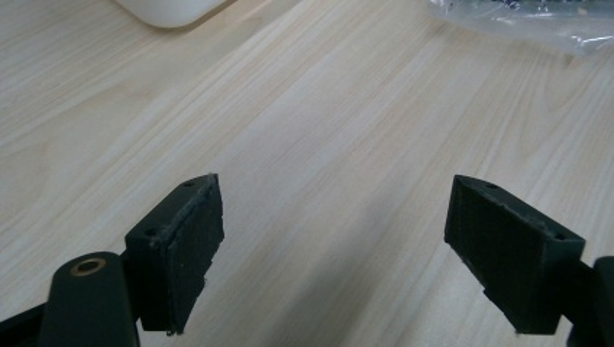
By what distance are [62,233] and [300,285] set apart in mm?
102

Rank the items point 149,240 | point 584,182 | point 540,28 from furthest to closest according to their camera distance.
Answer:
point 540,28
point 584,182
point 149,240

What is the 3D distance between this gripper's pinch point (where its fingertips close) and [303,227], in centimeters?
3.2

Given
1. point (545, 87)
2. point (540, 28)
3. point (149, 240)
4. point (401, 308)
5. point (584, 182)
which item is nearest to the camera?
point (149, 240)

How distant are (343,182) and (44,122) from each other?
0.150 m

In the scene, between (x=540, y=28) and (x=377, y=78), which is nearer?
(x=377, y=78)

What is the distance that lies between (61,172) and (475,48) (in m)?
0.236

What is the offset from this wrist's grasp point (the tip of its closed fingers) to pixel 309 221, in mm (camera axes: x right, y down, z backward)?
(-9, 14, -26)

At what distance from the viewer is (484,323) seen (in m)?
0.126

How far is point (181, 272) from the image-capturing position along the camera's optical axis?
69 mm

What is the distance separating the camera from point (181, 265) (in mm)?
70

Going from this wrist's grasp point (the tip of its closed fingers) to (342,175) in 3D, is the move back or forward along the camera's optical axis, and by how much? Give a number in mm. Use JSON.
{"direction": "forward", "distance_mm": 37}

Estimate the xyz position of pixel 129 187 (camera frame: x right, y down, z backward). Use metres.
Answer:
(-0.080, 0.006, -0.141)

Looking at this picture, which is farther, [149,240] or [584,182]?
[584,182]

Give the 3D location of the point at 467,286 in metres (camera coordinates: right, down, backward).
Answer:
(0.067, 0.048, -0.131)

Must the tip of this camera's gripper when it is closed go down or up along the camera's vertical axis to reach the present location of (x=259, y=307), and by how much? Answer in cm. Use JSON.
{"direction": "down", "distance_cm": 4.5}

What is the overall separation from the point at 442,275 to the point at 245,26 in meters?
0.173

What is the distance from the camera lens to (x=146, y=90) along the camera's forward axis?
165mm

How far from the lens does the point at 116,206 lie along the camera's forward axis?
0.451 feet

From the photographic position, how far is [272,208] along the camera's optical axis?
5.56 inches

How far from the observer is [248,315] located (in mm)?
122

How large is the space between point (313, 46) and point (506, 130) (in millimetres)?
117

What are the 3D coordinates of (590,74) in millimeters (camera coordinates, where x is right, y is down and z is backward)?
(172, -61, -190)

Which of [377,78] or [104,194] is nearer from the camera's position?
[104,194]

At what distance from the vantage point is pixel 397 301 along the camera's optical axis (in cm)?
12.7

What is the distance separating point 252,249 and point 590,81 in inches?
8.62

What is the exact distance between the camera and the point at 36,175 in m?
0.141
